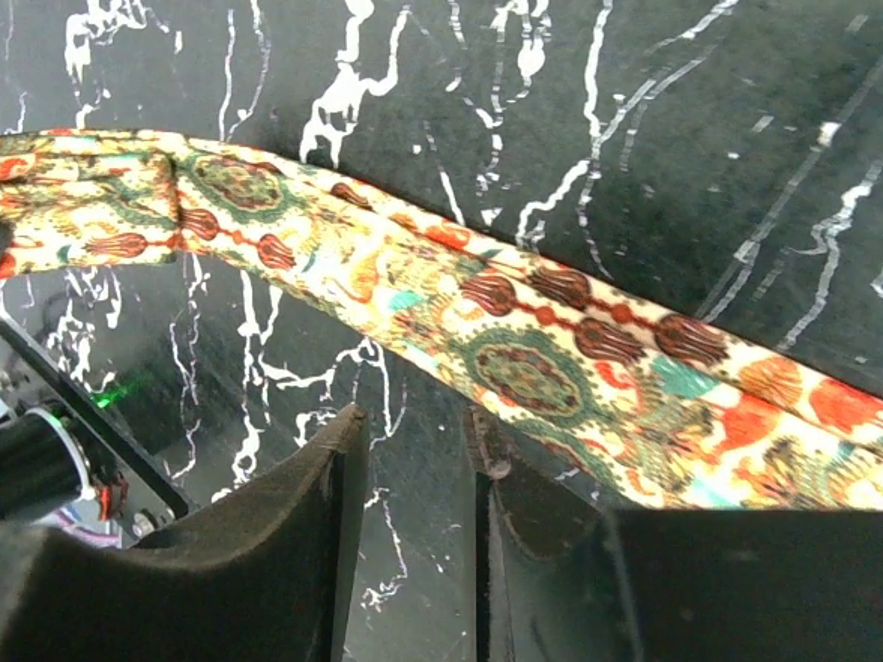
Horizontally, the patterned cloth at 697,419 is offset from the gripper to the right.
